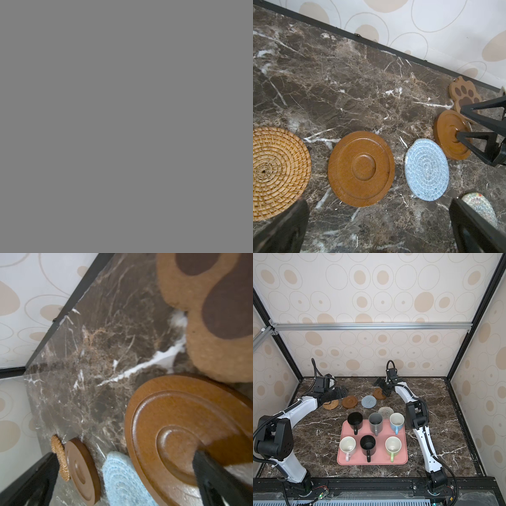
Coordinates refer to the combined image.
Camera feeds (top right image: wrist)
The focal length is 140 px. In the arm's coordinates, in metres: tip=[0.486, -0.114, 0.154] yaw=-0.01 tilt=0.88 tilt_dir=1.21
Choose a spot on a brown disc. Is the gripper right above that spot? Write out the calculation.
Brown disc: pixel (361, 168)
Spot straight below the gripper: (343, 193)
Gap right in the picture ≈ 0.026 m
Gap up in the picture ≈ 0.033 m
Picture right, in the arm's axes = (cos(yaw), sin(yaw)) = (cos(-0.01), sin(-0.01)) = (1.000, -0.010)
Picture up, in the arm's axes = (-sin(yaw), cos(yaw)) = (0.010, 1.000)
Move = gap right × picture right + gap up × picture up = 0.026 × (1.000, -0.010) + 0.033 × (0.010, 1.000) = (0.026, 0.033) m
New position = tip + move = (0.486, -0.114) + (0.026, 0.033) = (0.512, -0.081) m
Length of the move = √(0.026² + 0.033²) = 0.042 m
Lined up (within 0.02 m)? 0.042 ≥ 0.02, so no
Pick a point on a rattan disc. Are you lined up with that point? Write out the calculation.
Rattan disc: pixel (258, 174)
Spot straight below the gripper: (343, 193)
Gap right in the picture ≈ -0.108 m
Gap up in the picture ≈ 0.025 m
Picture right, in the arm's axes = (cos(yaw), sin(yaw)) = (cos(-0.01), sin(-0.01)) = (1.000, -0.010)
Picture up, in the arm's axes = (-sin(yaw), cos(yaw)) = (0.010, 1.000)
Move = gap right × picture right + gap up × picture up = -0.108 × (1.000, -0.010) + 0.025 × (0.010, 1.000) = (-0.108, 0.026) m
New position = tip + move = (0.486, -0.114) + (-0.108, 0.026) = (0.378, -0.088) m
Length of the move = √((-0.108)² + 0.026²) = 0.111 m
Lined up (within 0.02 m)? 0.111 ≥ 0.02, so no
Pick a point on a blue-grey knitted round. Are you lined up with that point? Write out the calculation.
Blue-grey knitted round: pixel (426, 169)
Spot straight below the gripper: (343, 193)
Gap right in the picture ≈ 0.155 m
Gap up in the picture ≈ 0.034 m
Picture right, in the arm's axes = (cos(yaw), sin(yaw)) = (cos(-0.01), sin(-0.01)) = (1.000, -0.010)
Picture up, in the arm's axes = (-sin(yaw), cos(yaw)) = (0.010, 1.000)
Move = gap right × picture right + gap up × picture up = 0.155 × (1.000, -0.010) + 0.034 × (0.010, 1.000) = (0.155, 0.032) m
New position = tip + move = (0.486, -0.114) + (0.155, 0.032) = (0.641, -0.082) m
Length of the move = √(0.155² + 0.032²) = 0.158 m
Lined up (within 0.02 m)? 0.158 ≥ 0.02, so no
